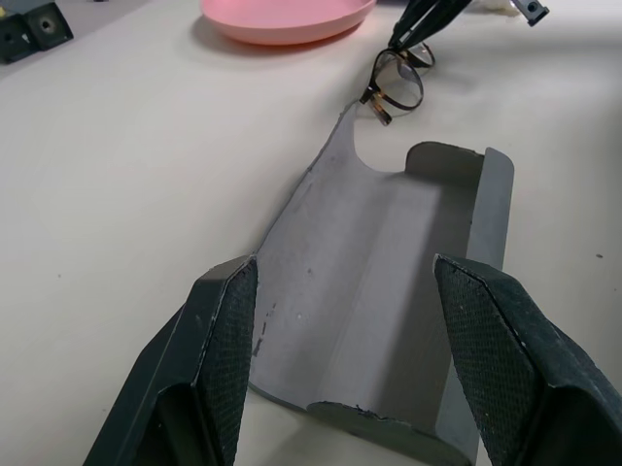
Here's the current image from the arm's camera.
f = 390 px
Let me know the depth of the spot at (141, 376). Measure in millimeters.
Close to 62 millimeters.

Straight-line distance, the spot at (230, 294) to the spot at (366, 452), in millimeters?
I get 88 millimeters.

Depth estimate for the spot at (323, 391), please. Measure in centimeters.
The depth is 14.6 centimeters.

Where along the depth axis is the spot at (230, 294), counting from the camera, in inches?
3.1 inches from the camera.

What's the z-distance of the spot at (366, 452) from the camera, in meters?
I'd say 0.131 meters.

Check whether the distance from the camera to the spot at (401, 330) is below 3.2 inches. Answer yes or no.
No

